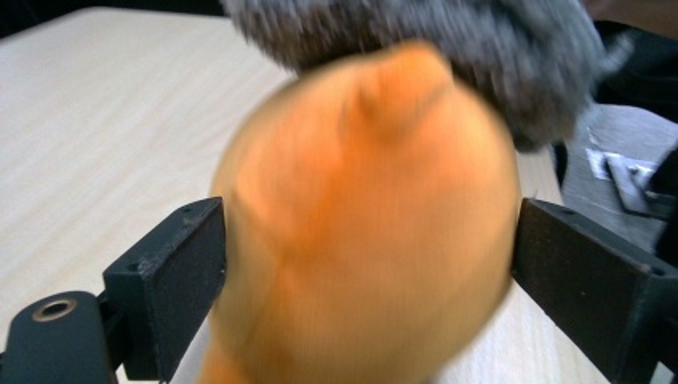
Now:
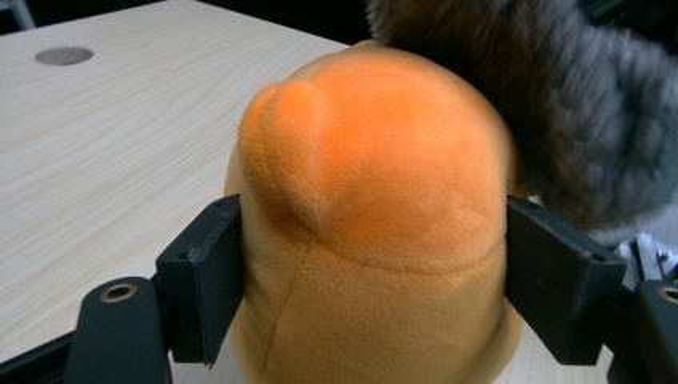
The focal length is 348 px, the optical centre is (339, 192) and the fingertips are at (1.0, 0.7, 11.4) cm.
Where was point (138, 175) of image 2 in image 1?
[59, 198]
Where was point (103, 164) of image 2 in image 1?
[17, 194]
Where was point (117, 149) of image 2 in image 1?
[32, 176]
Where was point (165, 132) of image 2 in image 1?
[84, 149]
